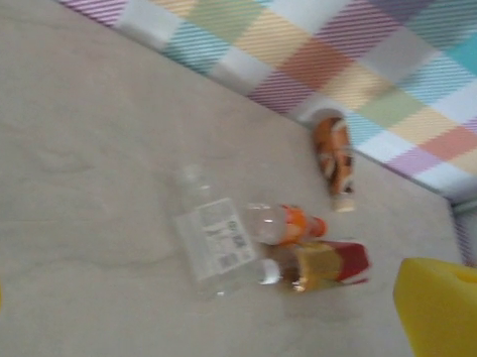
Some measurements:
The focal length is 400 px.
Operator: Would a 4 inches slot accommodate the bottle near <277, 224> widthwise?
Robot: yep
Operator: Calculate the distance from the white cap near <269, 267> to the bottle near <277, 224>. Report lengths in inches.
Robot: ~2.4 inches
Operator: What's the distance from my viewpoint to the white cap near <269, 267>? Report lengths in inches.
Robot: ~20.1 inches
